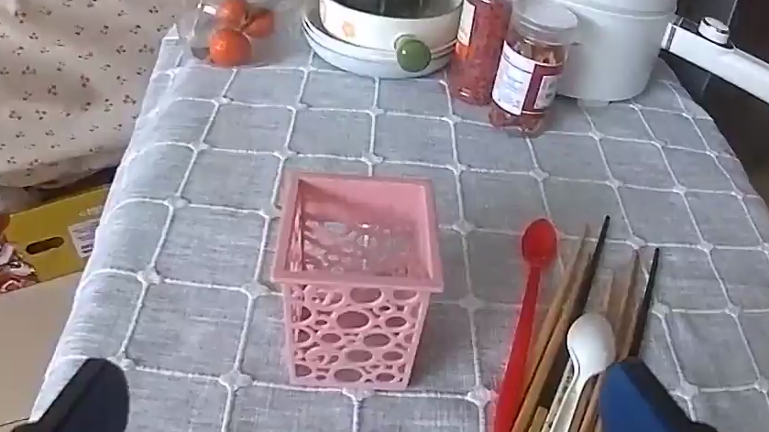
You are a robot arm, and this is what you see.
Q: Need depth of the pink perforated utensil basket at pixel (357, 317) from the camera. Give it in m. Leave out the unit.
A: 0.269
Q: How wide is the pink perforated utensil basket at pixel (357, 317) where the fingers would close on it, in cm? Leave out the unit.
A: 7.5
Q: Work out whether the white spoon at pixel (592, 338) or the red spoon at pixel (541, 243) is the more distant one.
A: red spoon
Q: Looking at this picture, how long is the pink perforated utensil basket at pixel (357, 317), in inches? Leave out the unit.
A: 4.6
